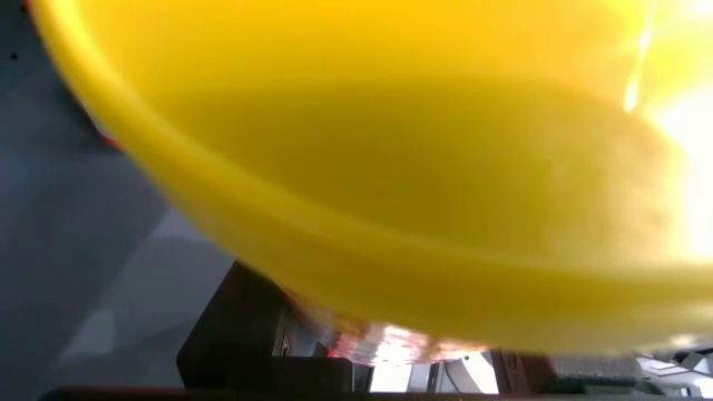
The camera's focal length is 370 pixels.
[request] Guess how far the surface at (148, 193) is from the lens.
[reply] around 25.7 centimeters
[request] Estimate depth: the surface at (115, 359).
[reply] around 20.4 centimeters
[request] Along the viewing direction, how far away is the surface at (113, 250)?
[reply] around 23.3 centimeters
